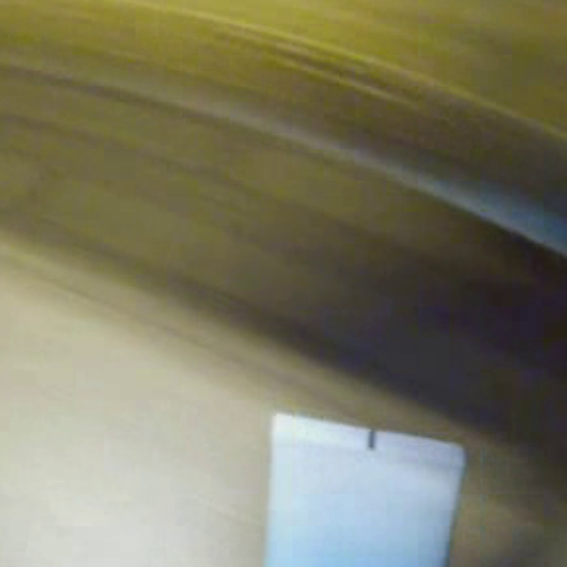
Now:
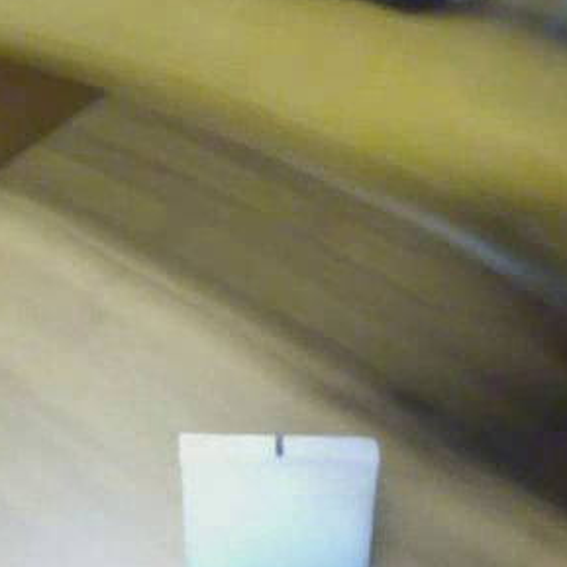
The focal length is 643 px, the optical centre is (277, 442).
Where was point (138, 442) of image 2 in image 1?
[16, 466]
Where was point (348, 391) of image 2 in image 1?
[275, 363]
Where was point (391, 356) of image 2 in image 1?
[327, 309]
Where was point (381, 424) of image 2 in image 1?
[323, 399]
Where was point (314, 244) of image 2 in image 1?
[212, 181]
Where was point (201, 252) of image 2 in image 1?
[71, 213]
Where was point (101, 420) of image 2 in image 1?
out of view
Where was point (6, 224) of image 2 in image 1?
out of view
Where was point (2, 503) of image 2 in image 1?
out of view
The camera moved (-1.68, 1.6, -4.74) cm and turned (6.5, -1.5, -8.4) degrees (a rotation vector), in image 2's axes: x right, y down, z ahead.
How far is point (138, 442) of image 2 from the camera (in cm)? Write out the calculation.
In image 1: (16, 466)
Lens distortion: too large to triangulate
Depth by eye ≈ 19.8 cm
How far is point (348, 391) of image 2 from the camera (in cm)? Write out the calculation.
In image 1: (275, 363)
Lens distortion: too large to triangulate
Depth by eye ≈ 21.0 cm
